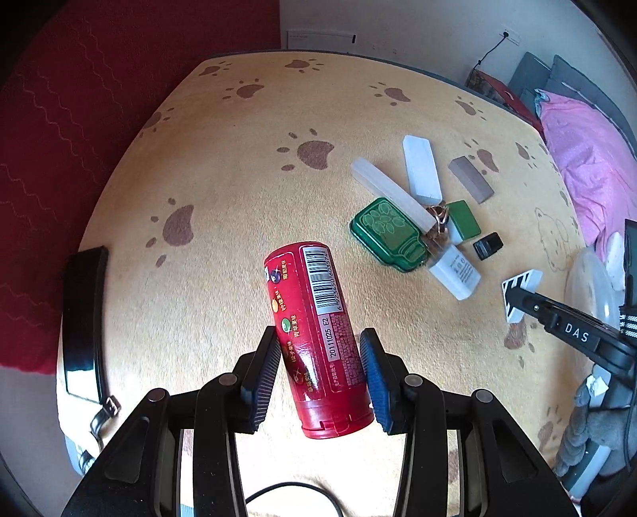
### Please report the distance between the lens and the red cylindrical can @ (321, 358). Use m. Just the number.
0.098

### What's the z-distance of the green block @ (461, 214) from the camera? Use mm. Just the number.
206

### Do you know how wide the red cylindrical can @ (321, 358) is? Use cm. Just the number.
3.2

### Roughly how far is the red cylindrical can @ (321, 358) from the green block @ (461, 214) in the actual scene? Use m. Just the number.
0.197

